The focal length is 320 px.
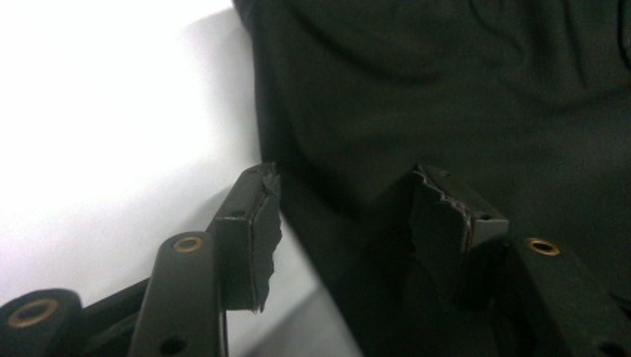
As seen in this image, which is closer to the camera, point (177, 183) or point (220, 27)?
point (177, 183)

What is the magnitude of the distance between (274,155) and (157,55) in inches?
2.68

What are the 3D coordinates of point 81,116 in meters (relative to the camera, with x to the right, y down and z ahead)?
(-0.085, -0.022, 0.116)

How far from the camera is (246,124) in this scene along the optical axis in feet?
0.378

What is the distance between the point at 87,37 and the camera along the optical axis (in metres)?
0.131

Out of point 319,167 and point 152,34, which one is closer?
point 319,167

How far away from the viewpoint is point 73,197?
103 millimetres

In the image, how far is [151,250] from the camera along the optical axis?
0.100 metres

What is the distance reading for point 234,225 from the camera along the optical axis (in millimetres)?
72

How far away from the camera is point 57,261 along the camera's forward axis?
3.69 inches

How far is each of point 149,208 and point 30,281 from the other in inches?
1.41

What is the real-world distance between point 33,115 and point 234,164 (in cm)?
7.5

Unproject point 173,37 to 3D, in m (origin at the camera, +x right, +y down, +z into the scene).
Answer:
(-0.060, -0.060, 0.137)

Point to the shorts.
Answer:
[447, 104]

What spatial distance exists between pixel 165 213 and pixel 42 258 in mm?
35

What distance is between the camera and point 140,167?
0.111 metres

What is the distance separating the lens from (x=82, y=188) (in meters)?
0.105

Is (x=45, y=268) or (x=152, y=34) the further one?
(x=152, y=34)
